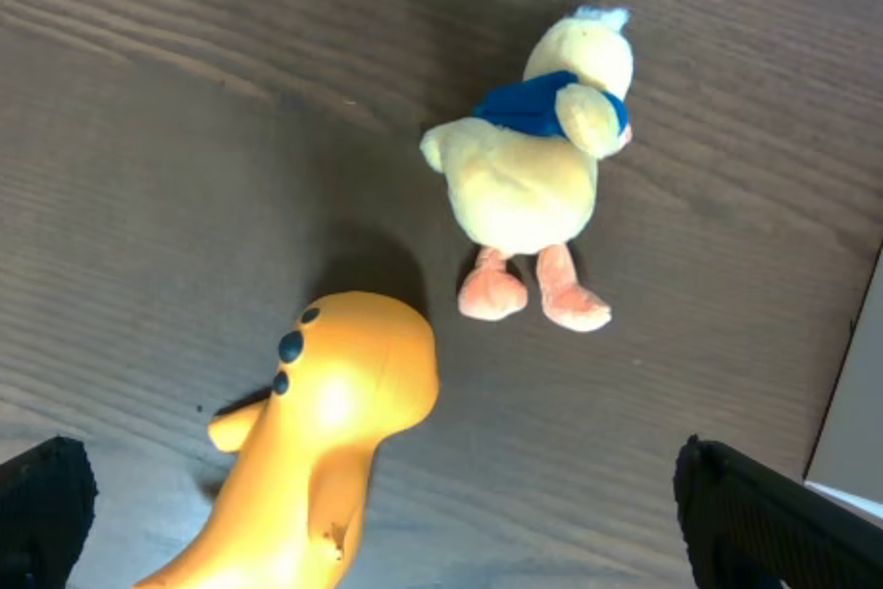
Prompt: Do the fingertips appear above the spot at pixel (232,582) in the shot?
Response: Yes.

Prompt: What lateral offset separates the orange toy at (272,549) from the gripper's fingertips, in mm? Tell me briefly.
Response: 37mm to the left, more or less.

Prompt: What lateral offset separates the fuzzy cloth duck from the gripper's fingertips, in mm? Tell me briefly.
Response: 57mm to the right, more or less.

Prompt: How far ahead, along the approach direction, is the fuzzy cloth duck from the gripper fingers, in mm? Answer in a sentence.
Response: The fuzzy cloth duck is 176mm ahead.

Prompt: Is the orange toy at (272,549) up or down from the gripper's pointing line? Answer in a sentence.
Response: It's down in the gripper's frame.

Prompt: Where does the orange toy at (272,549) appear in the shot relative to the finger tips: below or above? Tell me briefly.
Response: In the shot, the orange toy at (272,549) is below the finger tips.

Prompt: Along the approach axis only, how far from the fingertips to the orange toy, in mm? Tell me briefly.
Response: Roughly 81mm ahead of the tips.

